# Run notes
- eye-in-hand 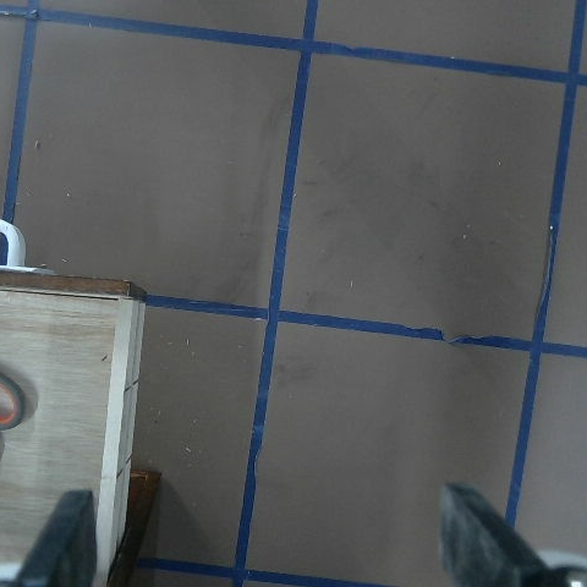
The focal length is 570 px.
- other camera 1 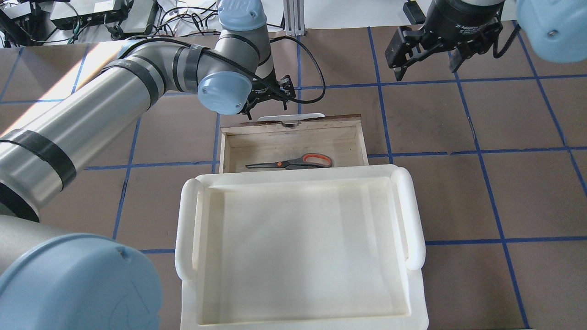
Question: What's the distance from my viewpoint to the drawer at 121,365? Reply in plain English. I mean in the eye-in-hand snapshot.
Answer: The z-distance from the camera to the drawer at 121,365 is 13.5 inches.

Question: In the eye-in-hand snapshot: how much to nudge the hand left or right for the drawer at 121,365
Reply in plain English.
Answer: Lining my fingers up with the drawer at 121,365 takes a sideways move of 2.9 inches left.

